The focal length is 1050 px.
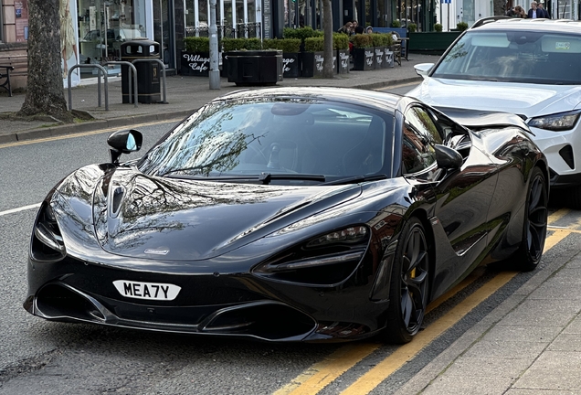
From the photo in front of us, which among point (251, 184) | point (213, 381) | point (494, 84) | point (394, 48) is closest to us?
point (213, 381)

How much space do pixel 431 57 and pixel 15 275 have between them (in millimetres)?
39536

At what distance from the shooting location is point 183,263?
15.9 feet

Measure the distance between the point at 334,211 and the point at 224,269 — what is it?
0.64 metres

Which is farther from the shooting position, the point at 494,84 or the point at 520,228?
the point at 494,84

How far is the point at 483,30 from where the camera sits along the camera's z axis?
11672 millimetres

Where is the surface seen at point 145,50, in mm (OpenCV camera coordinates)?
(-3203, -3244, 23188)

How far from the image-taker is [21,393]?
182 inches

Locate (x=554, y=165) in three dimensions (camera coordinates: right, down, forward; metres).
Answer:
(2.43, -0.29, 9.64)

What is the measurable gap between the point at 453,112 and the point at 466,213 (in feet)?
8.07

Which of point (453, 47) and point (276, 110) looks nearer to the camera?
point (276, 110)

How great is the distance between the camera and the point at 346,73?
33.0 meters

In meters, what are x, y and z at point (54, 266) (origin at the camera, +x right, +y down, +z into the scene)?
(-1.16, 0.34, 5.13)

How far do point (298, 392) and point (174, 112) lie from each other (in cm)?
1615

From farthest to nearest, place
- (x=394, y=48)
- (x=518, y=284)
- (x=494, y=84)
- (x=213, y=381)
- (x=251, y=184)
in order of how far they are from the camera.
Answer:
1. (x=394, y=48)
2. (x=494, y=84)
3. (x=518, y=284)
4. (x=251, y=184)
5. (x=213, y=381)

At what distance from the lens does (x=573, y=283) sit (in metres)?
6.68

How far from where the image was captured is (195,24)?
3472 centimetres

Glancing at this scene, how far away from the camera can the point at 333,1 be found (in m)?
45.6

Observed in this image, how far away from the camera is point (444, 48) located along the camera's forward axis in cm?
4562

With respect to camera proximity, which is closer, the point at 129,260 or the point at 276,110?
the point at 129,260

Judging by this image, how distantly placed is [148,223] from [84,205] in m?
0.49

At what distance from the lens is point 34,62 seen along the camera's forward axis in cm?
1819

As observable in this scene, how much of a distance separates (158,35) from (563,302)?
28.0 m
